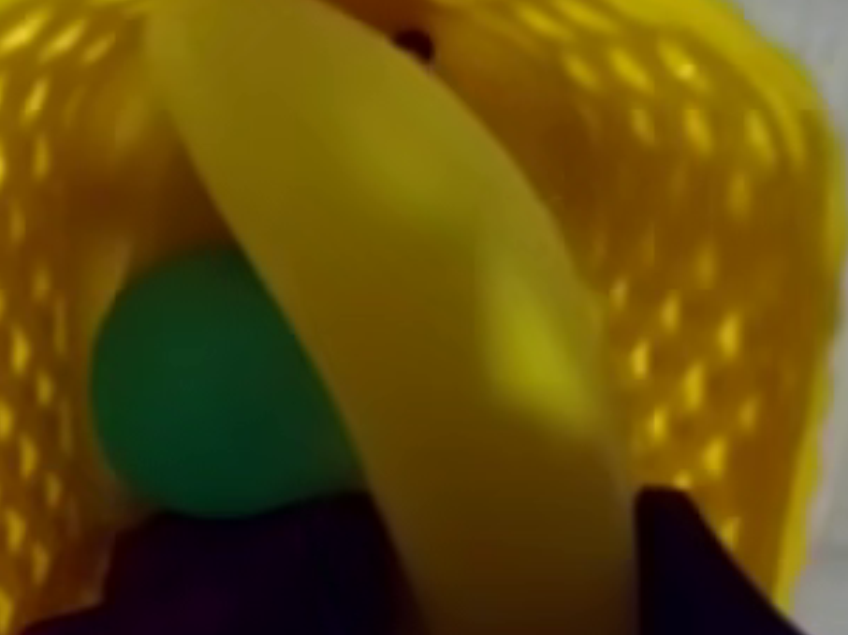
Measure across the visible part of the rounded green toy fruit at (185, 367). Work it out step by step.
Real span: about 5.6 cm
Edge pixels: (140, 276), (257, 509)
Span in pixels = sqrt((257 - 140)^2 + (509 - 276)^2) = 261 px
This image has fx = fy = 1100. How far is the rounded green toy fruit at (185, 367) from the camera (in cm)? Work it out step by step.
Distance from the camera = focal length * real span / span in pixels = 1100 * 5.6 / 261 = 23.6 cm
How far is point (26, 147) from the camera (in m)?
0.198
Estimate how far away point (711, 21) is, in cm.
18.2
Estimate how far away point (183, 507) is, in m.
0.226
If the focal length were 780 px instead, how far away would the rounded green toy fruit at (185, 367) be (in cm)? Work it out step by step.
Distance from the camera = focal length * real span / span in pixels = 780 * 5.6 / 261 = 16.7 cm
